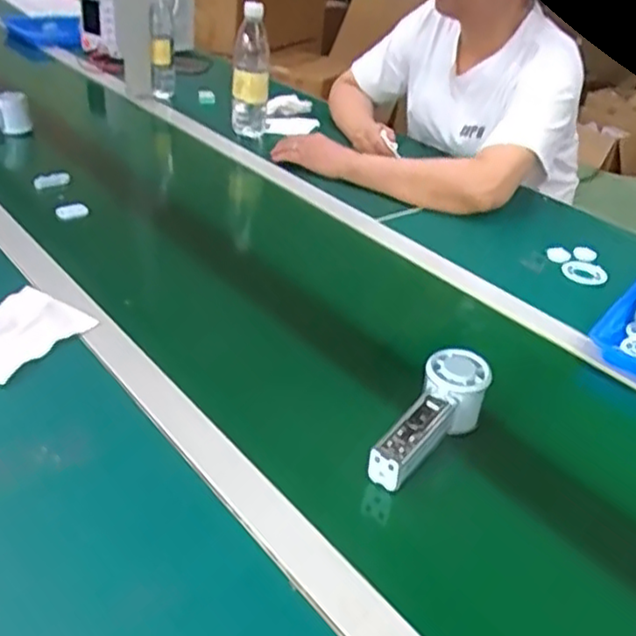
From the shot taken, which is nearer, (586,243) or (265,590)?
(265,590)

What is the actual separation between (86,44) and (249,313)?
82.4cm

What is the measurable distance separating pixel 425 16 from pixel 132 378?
932mm

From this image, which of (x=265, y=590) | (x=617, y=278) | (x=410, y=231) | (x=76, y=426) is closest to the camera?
(x=265, y=590)

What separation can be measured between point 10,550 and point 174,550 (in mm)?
111

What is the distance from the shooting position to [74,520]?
0.514 meters

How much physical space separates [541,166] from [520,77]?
0.164 meters

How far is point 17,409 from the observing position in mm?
602

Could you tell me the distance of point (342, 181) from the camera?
1.194 metres

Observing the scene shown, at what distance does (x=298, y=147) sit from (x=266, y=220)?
1.012 ft

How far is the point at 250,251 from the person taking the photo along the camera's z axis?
58.85 inches

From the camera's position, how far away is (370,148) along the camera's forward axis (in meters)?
1.198

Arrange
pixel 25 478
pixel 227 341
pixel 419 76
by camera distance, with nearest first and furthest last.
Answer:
1. pixel 25 478
2. pixel 419 76
3. pixel 227 341

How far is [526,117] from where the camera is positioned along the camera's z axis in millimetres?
1166

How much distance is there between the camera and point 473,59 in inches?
48.77

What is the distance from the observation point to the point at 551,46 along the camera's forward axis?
1.118 m

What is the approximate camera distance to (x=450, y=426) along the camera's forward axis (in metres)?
0.625

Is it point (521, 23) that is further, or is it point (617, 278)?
point (521, 23)

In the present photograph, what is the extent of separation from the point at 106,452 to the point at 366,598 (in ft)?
0.778

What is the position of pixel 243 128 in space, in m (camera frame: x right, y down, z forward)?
(-0.143, -0.362, 1.329)

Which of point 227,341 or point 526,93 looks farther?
point 227,341

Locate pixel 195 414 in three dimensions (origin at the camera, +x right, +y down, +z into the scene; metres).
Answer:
(-0.145, 0.115, 0.830)

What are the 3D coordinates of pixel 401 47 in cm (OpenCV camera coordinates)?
(16.7, -53.8, 138.5)
